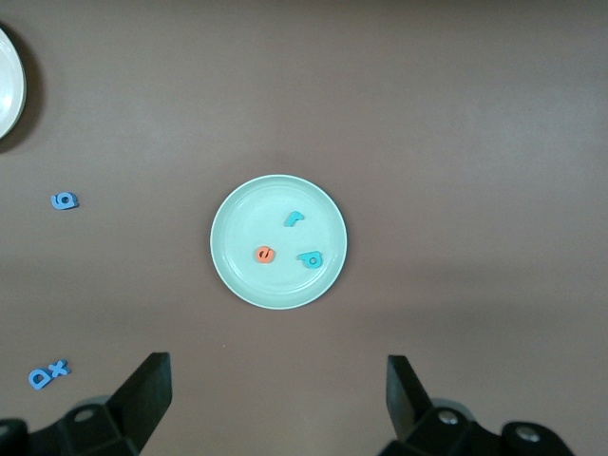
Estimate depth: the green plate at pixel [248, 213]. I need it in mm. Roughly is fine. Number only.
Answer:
549
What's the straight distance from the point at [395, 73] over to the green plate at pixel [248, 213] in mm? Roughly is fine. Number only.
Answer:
297
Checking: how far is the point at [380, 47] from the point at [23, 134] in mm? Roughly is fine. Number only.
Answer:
541
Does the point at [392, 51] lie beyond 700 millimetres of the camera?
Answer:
No
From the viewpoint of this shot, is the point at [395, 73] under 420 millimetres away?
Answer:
No
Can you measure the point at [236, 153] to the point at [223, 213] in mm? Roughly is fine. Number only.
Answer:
91
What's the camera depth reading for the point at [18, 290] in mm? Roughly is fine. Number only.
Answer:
569
